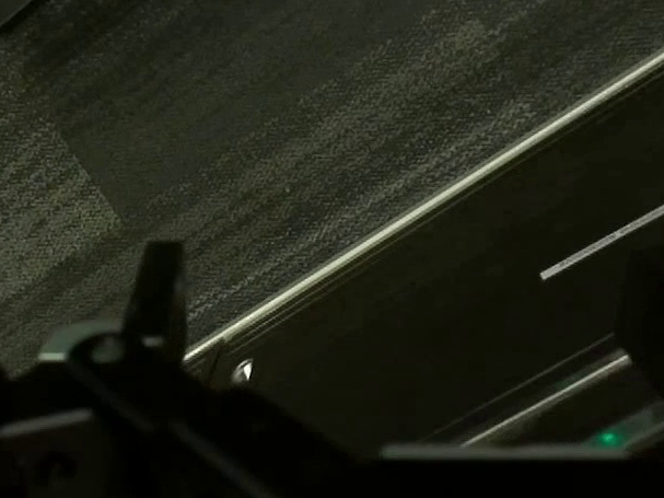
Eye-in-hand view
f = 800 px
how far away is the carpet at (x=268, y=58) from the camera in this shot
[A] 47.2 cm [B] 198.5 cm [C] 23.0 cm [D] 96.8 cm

D

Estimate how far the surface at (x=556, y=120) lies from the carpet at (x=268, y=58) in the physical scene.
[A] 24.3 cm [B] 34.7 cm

B

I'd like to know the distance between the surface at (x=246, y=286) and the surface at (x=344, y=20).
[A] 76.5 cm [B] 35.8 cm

B

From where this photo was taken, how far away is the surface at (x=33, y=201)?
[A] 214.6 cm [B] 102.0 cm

B

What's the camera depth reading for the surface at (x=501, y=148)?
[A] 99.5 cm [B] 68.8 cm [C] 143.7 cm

A

